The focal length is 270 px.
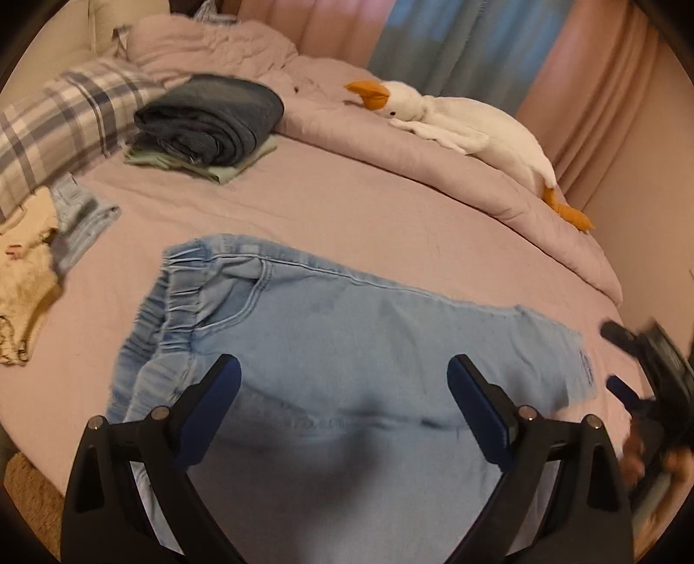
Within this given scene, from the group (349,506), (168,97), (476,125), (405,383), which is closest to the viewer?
(349,506)

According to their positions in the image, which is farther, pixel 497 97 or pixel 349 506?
pixel 497 97

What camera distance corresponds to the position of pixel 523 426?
0.192 ft

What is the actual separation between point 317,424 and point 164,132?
0.44 m

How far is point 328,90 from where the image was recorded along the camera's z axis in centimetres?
66.9

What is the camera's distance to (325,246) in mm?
322

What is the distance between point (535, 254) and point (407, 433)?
561 mm

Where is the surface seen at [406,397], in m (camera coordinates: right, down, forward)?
(0.052, 0.098, 0.213)

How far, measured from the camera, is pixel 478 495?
16.6 cm

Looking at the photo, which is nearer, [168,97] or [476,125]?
[168,97]

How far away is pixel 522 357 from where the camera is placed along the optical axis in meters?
0.30

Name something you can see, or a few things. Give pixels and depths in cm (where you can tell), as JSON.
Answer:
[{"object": "green garment", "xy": [222, 173], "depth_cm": 34.2}, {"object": "white plush goose", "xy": [456, 117], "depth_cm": 62.1}, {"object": "pink bed sheet", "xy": [347, 208], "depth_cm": 38.8}, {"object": "plaid pillow", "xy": [65, 122]}]

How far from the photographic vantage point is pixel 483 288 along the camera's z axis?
14.56 inches

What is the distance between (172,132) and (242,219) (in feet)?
0.65

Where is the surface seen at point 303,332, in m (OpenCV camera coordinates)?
(-0.037, 0.041, 0.225)

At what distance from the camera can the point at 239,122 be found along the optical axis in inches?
12.45

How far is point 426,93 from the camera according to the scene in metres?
1.00

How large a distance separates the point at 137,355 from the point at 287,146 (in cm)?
47.0
